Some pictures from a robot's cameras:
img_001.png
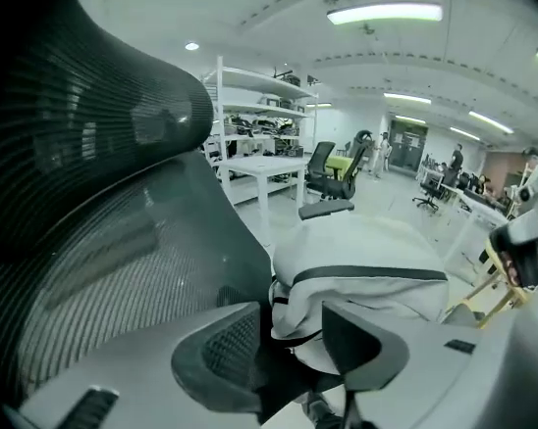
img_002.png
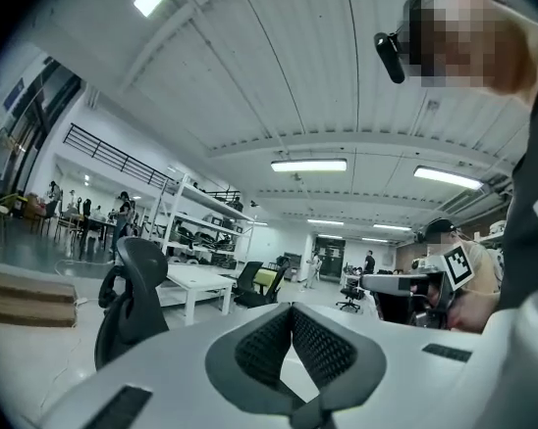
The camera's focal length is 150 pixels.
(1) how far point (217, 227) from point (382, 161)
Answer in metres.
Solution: About 3.10 metres.
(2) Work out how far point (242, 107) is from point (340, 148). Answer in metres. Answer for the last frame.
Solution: About 1.56 metres.
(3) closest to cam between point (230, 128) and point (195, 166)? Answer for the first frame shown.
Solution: Point (195, 166).
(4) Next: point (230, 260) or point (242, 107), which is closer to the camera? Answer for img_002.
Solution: Point (242, 107).
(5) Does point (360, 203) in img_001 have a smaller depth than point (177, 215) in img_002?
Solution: No.
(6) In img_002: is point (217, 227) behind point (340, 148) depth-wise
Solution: Yes.
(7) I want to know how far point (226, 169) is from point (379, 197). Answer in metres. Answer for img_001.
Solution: About 3.12 metres.
